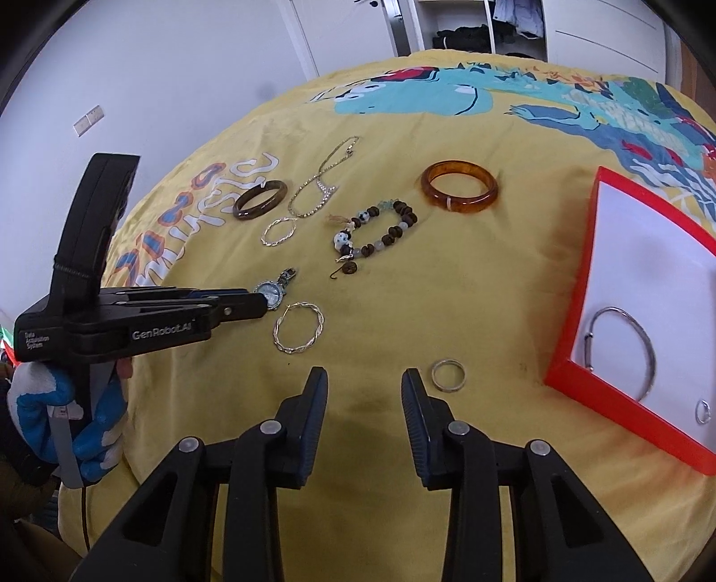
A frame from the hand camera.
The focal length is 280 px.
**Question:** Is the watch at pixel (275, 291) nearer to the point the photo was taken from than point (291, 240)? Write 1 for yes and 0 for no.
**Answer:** 1

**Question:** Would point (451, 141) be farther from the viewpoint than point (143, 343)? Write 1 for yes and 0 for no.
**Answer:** 1

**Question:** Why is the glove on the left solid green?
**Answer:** The glove isn't solid green; it is blue and white.

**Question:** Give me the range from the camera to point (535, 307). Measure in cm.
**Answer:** 15.5 centimetres

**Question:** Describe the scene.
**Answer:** Several pieces of jewellery, including bangles, a chain and a beaded bracelet, are spread over a patterned fabric surface. A gloved hand holds a gripper on the left, and an open box with a couple of items in it sits on the right. Behind are a pale wall and some open shelving.

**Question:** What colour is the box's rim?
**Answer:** The box's rim is red.

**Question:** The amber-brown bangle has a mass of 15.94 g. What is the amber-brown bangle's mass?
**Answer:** The amber-brown bangle's mass is 15.94 g.

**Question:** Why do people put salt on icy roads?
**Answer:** Salt lowers the freezing point of water, which helps the ice melt.

